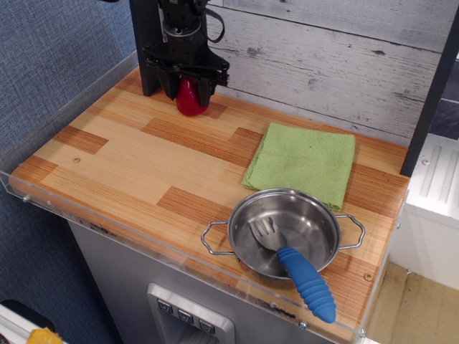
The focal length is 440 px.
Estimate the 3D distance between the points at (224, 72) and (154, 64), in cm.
8.7
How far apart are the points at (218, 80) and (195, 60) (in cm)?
3.5
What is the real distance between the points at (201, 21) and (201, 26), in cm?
0.5
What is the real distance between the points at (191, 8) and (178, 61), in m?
0.07
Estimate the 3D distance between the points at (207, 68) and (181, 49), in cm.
3.6
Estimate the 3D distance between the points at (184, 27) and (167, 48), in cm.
6.2
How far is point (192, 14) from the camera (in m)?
0.44
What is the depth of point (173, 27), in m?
0.45
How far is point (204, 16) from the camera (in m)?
0.47
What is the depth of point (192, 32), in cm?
44.5
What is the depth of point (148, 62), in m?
0.51
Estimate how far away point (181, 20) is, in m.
0.43
